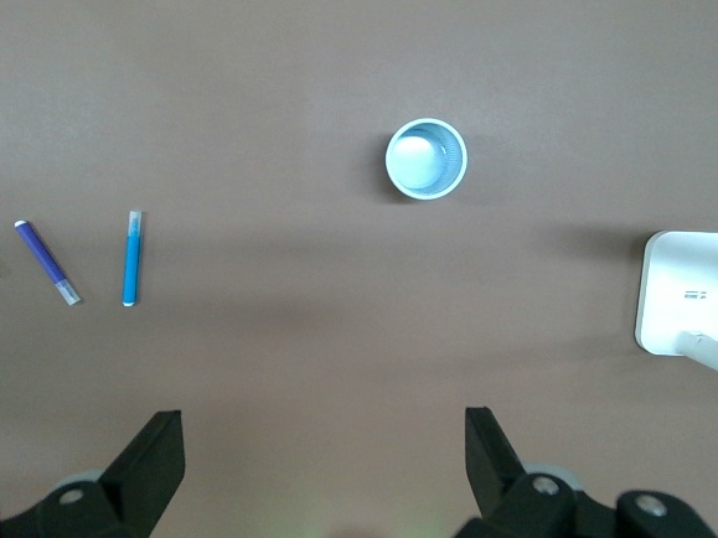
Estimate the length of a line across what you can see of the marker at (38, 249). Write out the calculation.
Real span ≈ 13.2 cm
Endpoints: (18, 220), (75, 302)
Apparent span = √((75 - 18)² + (302 - 220)²) = 100 px
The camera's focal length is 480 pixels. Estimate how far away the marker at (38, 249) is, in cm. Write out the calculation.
Depth = focal length · real span / apparent span = 480 · 13.2 / 100 = 63.4 cm
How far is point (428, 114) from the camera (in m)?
0.619
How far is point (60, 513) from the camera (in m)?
0.098
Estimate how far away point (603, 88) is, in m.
0.608
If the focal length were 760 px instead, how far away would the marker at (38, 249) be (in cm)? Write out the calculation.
Depth = focal length · real span / apparent span = 760 · 13.2 / 100 = 100.3 cm
